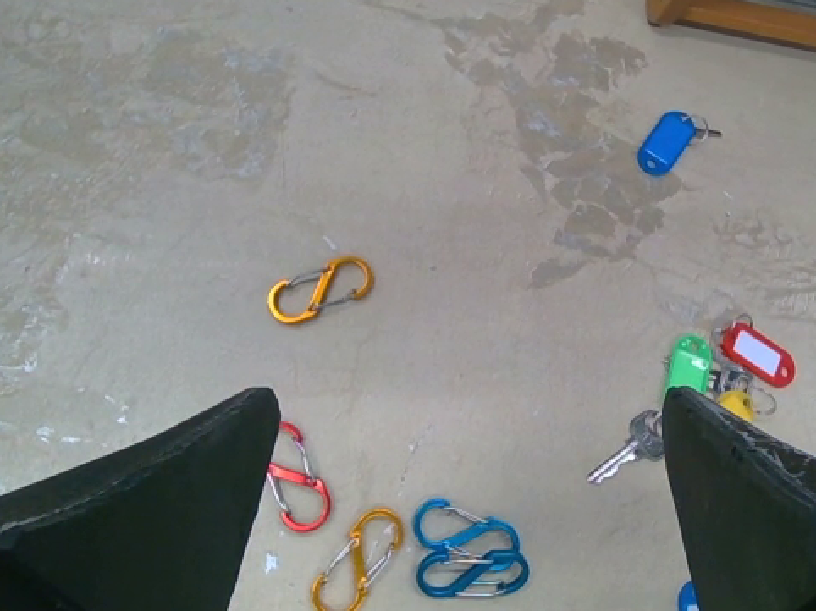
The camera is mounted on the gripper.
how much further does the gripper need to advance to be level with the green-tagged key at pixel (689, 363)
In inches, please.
Around 5.1 inches forward.
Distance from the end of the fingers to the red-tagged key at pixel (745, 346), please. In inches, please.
10.3 inches.
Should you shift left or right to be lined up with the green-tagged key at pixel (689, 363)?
I'm going with right.
